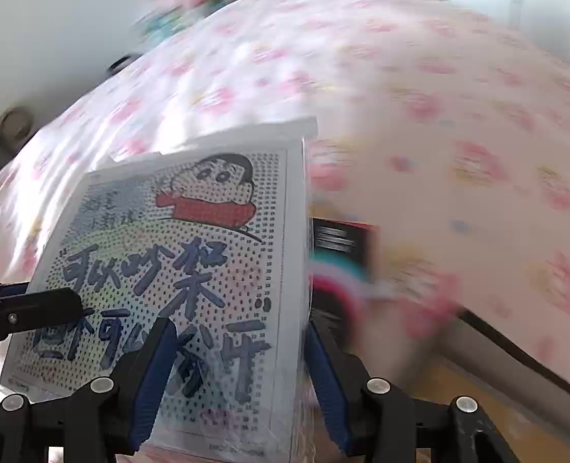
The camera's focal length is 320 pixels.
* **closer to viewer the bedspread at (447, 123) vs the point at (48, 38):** The bedspread at (447, 123)
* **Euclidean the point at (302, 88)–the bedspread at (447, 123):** 24.6 centimetres
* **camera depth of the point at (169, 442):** 9.6 centimetres
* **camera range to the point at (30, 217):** 40.8 centimetres
